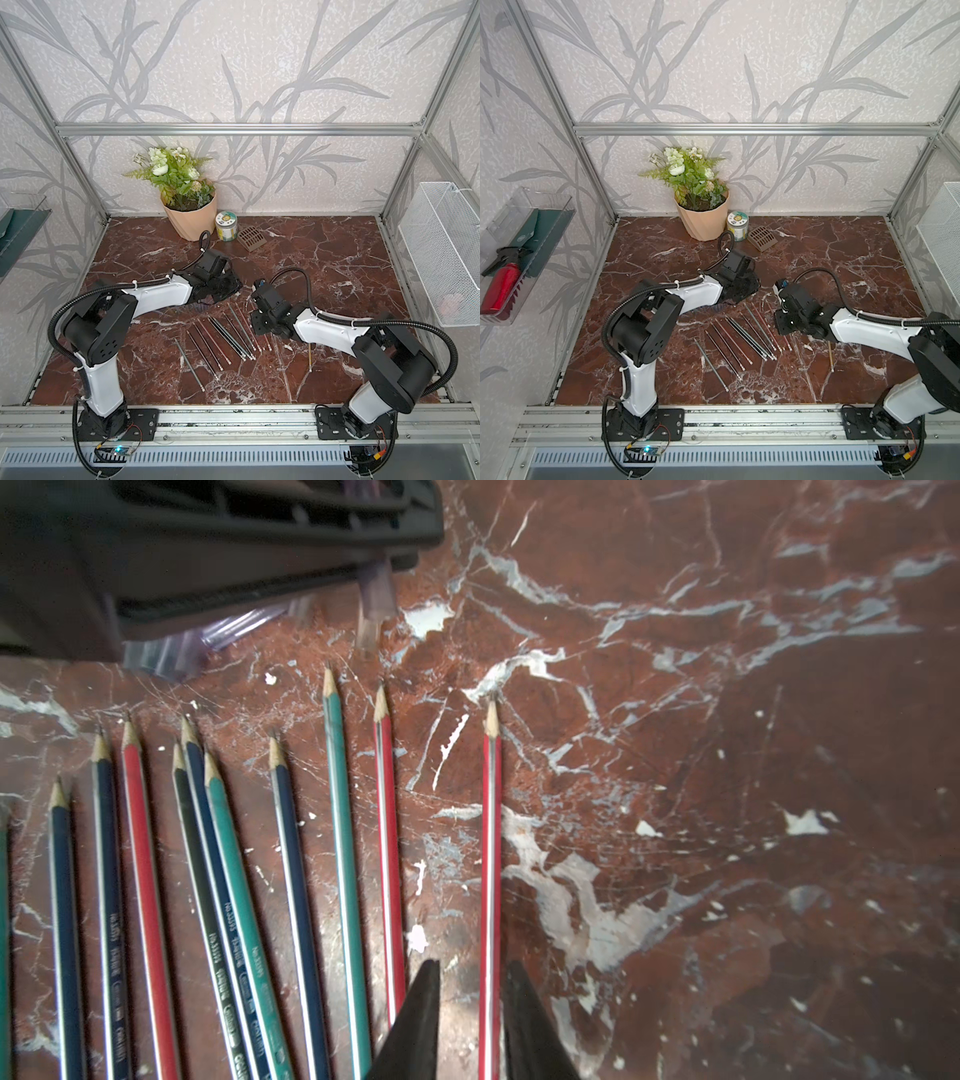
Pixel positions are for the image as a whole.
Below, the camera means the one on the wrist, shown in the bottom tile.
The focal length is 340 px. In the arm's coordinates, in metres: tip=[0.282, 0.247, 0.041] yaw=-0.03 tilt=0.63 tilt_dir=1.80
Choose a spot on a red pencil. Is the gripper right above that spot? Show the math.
Red pencil: at (490, 843)
Going straight down, the gripper lands at: (488, 940)
Error right in the picture ≈ 0.001 m
Error up in the picture ≈ 0.033 m
Picture right, in the arm's axes = (cos(yaw), sin(yaw)) = (cos(-0.03), sin(-0.03)) = (1.000, -0.030)
Picture up, in the arm's axes = (-sin(yaw), cos(yaw)) = (0.030, 1.000)
Move = error right × picture right + error up × picture up = 0.001 × (1.000, -0.030) + 0.033 × (0.030, 1.000) = (0.002, 0.033) m
Goal = tip + move = (0.282, 0.247) + (0.002, 0.033) = (0.284, 0.280) m
Length of the move = √(0.002² + 0.033²) = 0.033 m
Lined up (within 0.02 m)? 0.033 ≥ 0.02, so no
